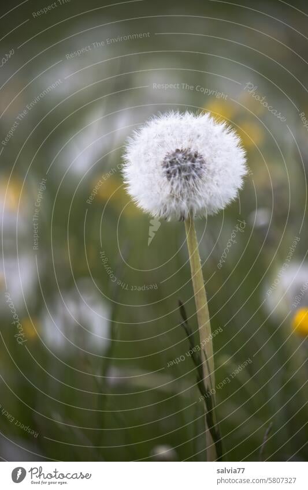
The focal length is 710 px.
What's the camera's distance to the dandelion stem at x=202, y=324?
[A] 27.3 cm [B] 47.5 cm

A

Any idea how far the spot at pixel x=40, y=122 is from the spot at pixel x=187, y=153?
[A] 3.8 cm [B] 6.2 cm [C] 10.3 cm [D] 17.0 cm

C

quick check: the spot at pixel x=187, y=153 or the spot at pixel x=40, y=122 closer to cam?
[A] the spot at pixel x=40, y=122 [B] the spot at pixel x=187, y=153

B

